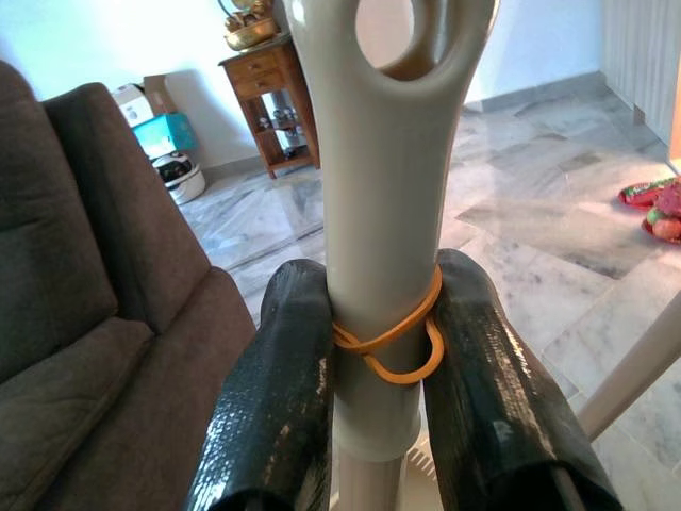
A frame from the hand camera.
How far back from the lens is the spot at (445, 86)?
Roughly 6.1 centimetres.
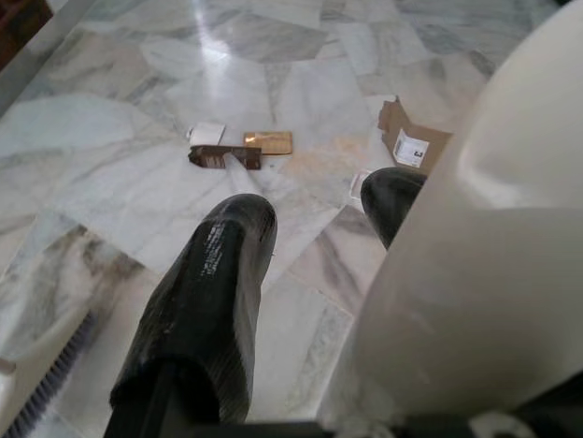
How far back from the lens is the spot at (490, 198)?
Roughly 6.4 centimetres.
